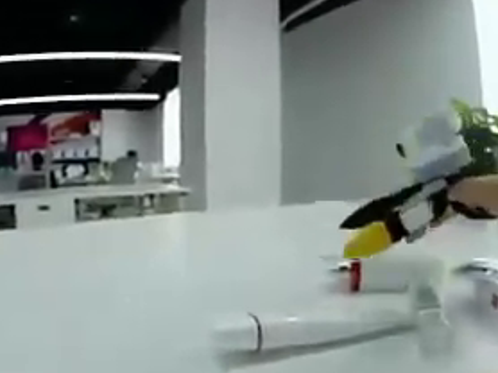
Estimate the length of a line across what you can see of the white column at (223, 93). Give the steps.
Physical size ≈ 87.7 cm
Edges: (181, 93), (280, 93)
Size in pixels = 280 - 181 = 99 px
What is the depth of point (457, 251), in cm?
64.6
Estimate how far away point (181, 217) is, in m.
1.147
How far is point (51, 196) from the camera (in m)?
2.233
